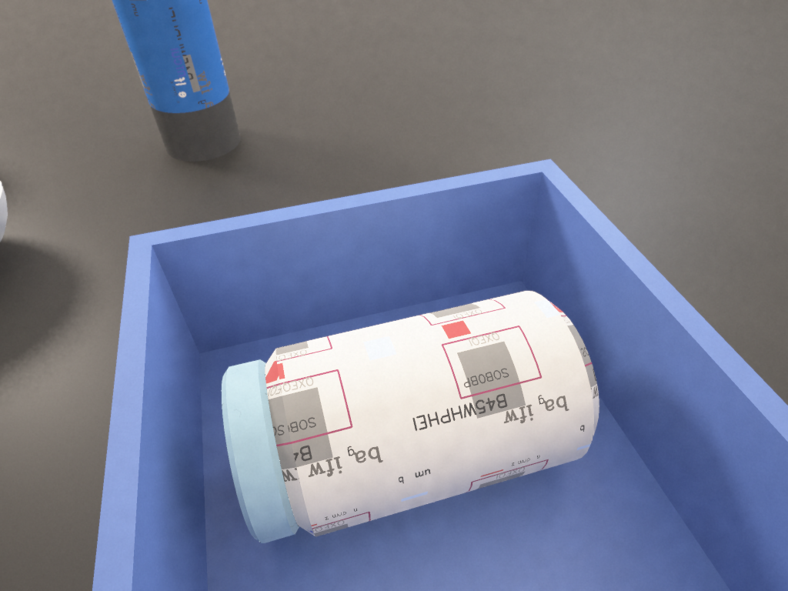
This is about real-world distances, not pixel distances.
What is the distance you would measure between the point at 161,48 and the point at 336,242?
21.9 cm

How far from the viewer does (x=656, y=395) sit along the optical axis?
21.1cm

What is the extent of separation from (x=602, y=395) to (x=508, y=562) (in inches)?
3.55

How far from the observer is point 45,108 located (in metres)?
0.497

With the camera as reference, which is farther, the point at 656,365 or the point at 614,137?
the point at 614,137

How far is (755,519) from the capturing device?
17.4 centimetres

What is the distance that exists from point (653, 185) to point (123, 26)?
1.246 feet

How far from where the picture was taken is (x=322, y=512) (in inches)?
6.86

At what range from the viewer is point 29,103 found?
1.657 ft

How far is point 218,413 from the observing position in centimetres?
25.2

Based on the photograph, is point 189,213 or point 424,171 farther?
point 424,171

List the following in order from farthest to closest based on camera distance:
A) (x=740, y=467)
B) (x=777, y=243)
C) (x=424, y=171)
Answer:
(x=424, y=171) > (x=777, y=243) > (x=740, y=467)

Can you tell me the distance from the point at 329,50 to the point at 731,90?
39.3cm

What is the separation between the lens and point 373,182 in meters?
0.393

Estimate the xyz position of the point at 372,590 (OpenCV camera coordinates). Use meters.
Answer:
(-0.008, 0.108, 0.196)

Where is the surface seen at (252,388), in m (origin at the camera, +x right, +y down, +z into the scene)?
(-0.048, 0.031, 0.180)

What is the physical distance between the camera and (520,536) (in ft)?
0.683
